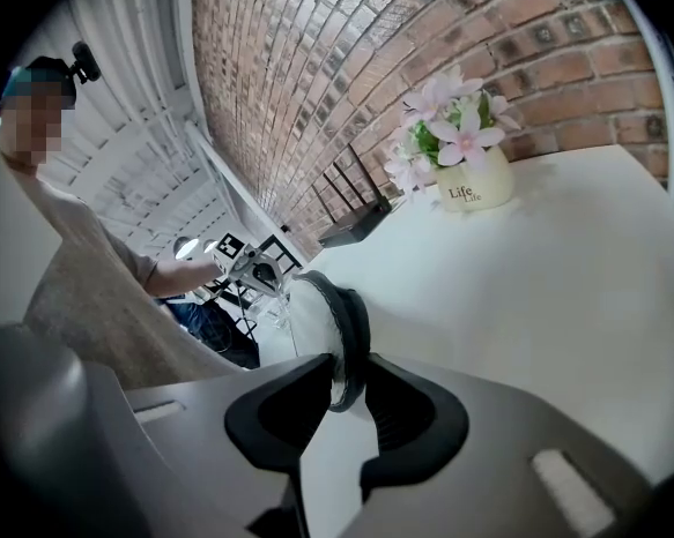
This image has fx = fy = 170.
Of the point at column 250, row 158 and the point at column 431, row 201, the more distant from the viewpoint is the point at column 250, row 158.
From the viewpoint of this photo, the point at column 369, row 258 is 34.4 cm away.
Of the point at column 397, row 189 and the point at column 350, row 350, the lower depth value goes to the point at column 350, row 350.
distance from the point at column 250, row 158 to the point at column 431, row 201 is roughly 146.1 cm
The real-world distance between the point at column 350, row 350 and the point at column 328, row 124 is approximately 69.5 cm.
The photo places the point at column 328, row 124 at a depth of 50.9 cm.
The z-distance from the camera to the point at column 345, row 144 is 53.9 cm.
